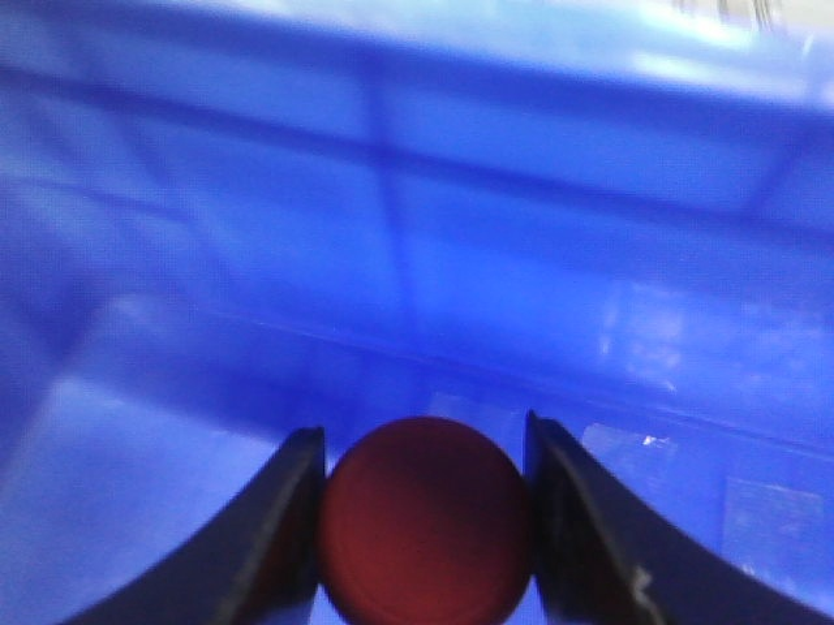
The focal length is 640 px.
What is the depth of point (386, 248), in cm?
15.3
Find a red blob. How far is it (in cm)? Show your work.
Location: (426, 537)
Edges: (321, 520), (531, 520)
Size in pixels = 531 − 321 = 210 px
Actual size ≈ 3.3 cm
Depth = focal length × actual size ÷ size in pixels = 640 × 3.3 ÷ 210 = 10.1 cm
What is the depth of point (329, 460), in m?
0.217
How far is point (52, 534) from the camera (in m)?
0.211
